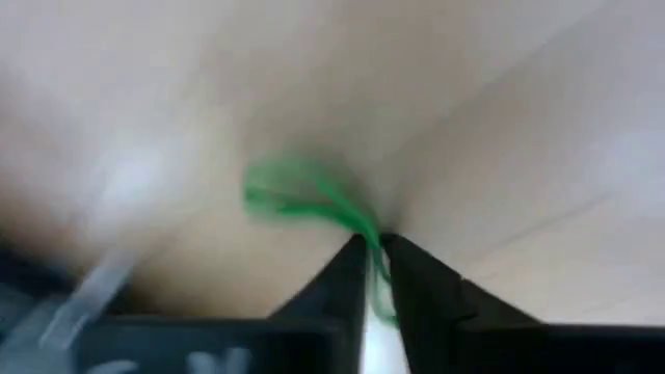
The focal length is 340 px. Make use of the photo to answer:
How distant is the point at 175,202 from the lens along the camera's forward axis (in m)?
0.104

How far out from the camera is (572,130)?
0.081 m

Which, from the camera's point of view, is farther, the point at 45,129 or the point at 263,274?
the point at 263,274

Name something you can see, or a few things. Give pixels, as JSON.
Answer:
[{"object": "strand", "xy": [366, 231]}, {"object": "green rubber band", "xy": [302, 197]}]

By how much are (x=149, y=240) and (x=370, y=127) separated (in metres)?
0.085

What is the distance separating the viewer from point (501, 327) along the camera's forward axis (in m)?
0.043

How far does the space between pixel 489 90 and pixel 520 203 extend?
35mm

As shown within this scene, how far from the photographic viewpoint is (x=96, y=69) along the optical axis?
0.271 ft

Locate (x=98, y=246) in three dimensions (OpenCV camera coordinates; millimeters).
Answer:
(-84, 20, 118)

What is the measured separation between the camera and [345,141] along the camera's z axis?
0.088 meters

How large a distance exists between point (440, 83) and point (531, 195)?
0.042m

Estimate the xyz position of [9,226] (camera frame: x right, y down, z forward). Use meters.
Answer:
(-0.114, 0.013, 0.116)

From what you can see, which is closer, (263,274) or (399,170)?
(399,170)

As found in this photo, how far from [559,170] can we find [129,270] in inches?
5.69

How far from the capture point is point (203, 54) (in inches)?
3.09

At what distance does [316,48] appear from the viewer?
0.248ft

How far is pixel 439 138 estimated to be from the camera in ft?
0.280

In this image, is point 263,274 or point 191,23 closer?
point 191,23
